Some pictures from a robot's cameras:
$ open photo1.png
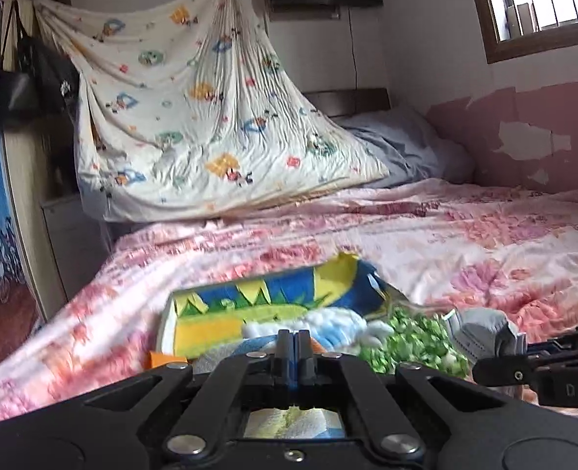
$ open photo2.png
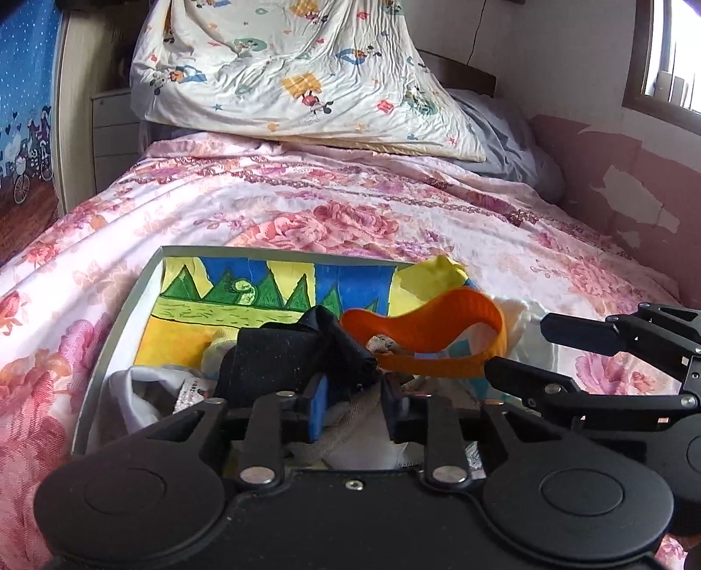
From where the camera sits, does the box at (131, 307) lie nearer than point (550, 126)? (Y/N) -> Y
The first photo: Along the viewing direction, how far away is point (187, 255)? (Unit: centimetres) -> Relative to the camera, point (187, 255) sits at a depth of 106 centimetres.
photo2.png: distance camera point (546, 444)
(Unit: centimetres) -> Point (546, 444) appears at a camera distance of 6 centimetres.
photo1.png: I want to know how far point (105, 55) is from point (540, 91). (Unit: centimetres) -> The 3D distance between point (105, 55) and point (540, 91) comes to 202 centimetres.
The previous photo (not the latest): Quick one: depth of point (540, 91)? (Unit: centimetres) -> Seen from the camera, point (540, 91) lies at a depth of 107 centimetres.
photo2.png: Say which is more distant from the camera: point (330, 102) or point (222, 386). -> When point (330, 102) and point (222, 386) are compared by camera distance, the farther is point (330, 102).
